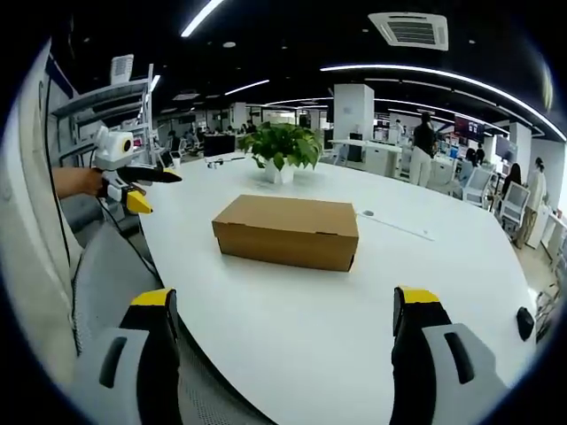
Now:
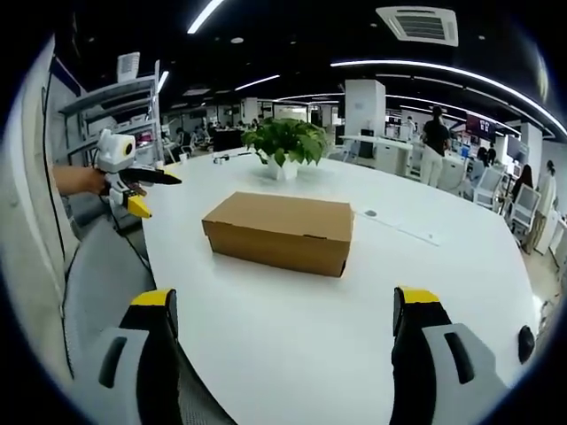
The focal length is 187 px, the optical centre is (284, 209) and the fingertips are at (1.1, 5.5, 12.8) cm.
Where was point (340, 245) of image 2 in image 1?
[349, 241]
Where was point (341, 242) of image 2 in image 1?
[351, 237]
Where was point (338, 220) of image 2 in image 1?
[344, 218]
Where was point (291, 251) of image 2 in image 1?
[300, 248]
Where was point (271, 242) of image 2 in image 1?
[283, 240]
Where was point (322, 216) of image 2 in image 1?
[329, 215]
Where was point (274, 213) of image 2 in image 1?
[283, 214]
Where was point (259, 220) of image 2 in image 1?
[270, 220]
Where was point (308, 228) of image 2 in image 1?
[318, 226]
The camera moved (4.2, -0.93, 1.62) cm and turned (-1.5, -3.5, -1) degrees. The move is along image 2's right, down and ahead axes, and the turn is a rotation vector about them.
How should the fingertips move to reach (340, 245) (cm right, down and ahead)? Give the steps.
Same point in image 1: (349, 241)
Lens distortion: too large to triangulate
Depth by eye ≈ 30.0 cm
Right of the camera ≈ 9.3 cm
Down from the camera ≈ 6.1 cm
From the fingertips = (right, down, depth) − fingertips = (9.3, 6.1, 30.0) − (1.1, 5.5, 12.8) = (8.2, 0.6, 17.2) cm
If I closed now, would that point be between the fingertips? no
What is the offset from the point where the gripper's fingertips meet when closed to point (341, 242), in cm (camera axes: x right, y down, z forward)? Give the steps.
Same point in image 1: (351, 237)
Lens distortion: small
Corrected for the turn = (351, 237) rotated by (1.5, 3.5, 1) degrees = (363, 234)
Parallax in x = 363 − 341 = 22 px
Pixels from centre = 363 − 284 = 79 px
Depth = (focal length × move right − pixels from centre × move ahead) / parallax = (187 × 4.2 − 79 × 1.62) / 22 = (785.4 − 127.98) / 22 = 657.42 / 22 = 29.9 cm
Right of the camera ≈ 9.5 cm
Down from the camera ≈ 5.5 cm
From the fingertips = (right, down, depth) − fingertips = (9.5, 5.5, 29.9) − (1.1, 5.5, 12.8) = (8.4, 0.0, 17.1) cm
If I closed now, would that point be between the fingertips? no
